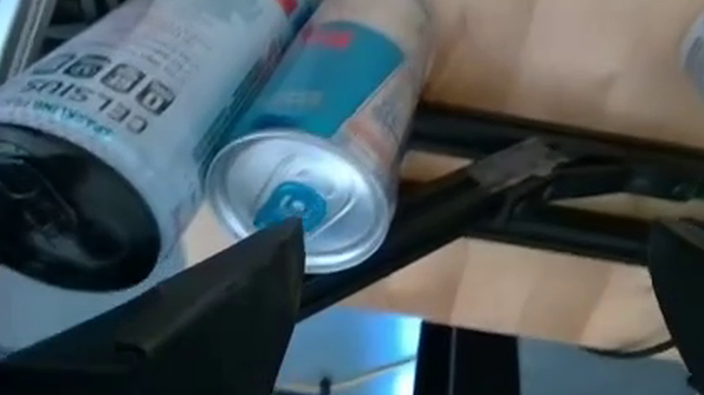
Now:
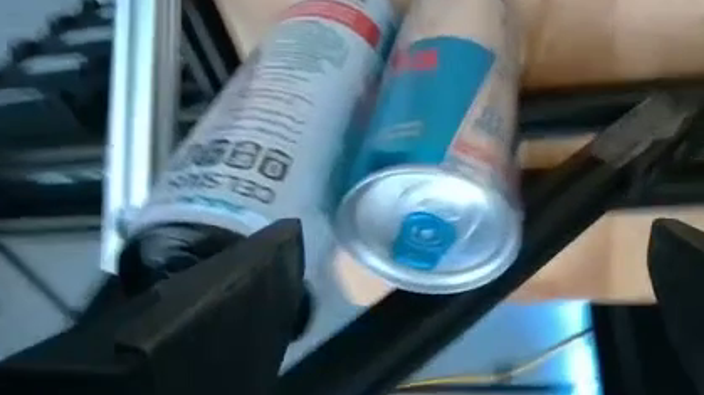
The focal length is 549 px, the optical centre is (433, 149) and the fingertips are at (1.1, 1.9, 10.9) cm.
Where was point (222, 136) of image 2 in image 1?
[103, 53]
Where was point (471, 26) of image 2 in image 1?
[389, 23]
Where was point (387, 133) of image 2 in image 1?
[282, 97]
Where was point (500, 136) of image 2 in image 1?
[393, 131]
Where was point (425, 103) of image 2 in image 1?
[328, 79]
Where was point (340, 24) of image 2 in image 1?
out of view
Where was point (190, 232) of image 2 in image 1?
[37, 141]
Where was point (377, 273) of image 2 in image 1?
[233, 235]
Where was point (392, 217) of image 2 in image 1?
[266, 182]
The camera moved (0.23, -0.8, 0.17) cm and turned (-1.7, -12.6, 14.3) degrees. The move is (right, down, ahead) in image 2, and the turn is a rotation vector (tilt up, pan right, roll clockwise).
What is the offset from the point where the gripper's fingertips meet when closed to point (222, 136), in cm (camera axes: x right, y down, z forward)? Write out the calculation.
Match in image 1: (103, 53)
Lens distortion: small
Without the rotation = (103, 53) rotated by (1.7, 12.6, -14.3) degrees = (235, 109)
Parallax in y = 109 - 136 = -27 px
Pixels from centre = 109 - 149 = -40 px
Depth = (focal length * move down - pixels from centre * move ahead) / parallax = (549 * (-0.8) - (-40) * 0.17) / (-27) = (-439.2 - (-6.8)) / (-27) = -432.4 / (-27) = 16.0 cm
Right of the camera = (x - centre x) * depth / focal length = (222 - 433) * 16.0 / 549 = -6.1 cm
Down from the camera = (y - centre y) * depth / focal length = (136 - 149) * 16.0 / 549 = -0.4 cm
From the fingertips = (right, down, depth) - fingertips = (-6.1, -0.4, 16.0) - (1.1, 1.9, 10.9) = (-7.2, -2.3, 5.1) cm
If I closed now, would that point be between the fingertips? no
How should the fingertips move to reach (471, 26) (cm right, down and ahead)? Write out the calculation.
Match in image 1: (389, 23)
Lens distortion: small
Without the rotation = (389, 23) rotated by (1.7, 12.6, -14.3) degrees = (477, 6)
Parallax in y = 6 - 26 = -20 px
Pixels from centre = 6 - 149 = -143 px
Depth = (focal length * move down - pixels from centre * move ahead) / parallax = (549 * (-0.8) - (-143) * 0.17) / (-20) = (-439.2 - (-24.31)) / (-20) = -414.89 / (-20) = 20.7 cm
Right of the camera = (x - centre x) * depth / focal length = (471 - 433) * 20.7 / 549 = 1.4 cm
Down from the camera = (y - centre y) * depth / focal length = (26 - 149) * 20.7 / 549 = -4.6 cm
From the fingertips = (right, down, depth) - fingertips = (1.4, -4.6, 20.7) - (1.1, 1.9, 10.9) = (0.3, -6.5, 9.8) cm
If I closed now, would that point be between the fingertips? no
